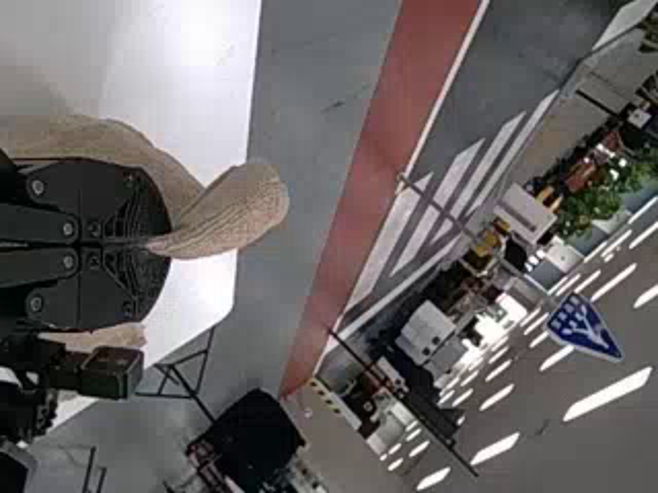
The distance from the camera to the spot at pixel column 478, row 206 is 7.14 m.
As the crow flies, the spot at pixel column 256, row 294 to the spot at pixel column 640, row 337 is 4.69 m.
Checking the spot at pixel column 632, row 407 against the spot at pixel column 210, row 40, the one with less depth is the spot at pixel column 210, row 40.
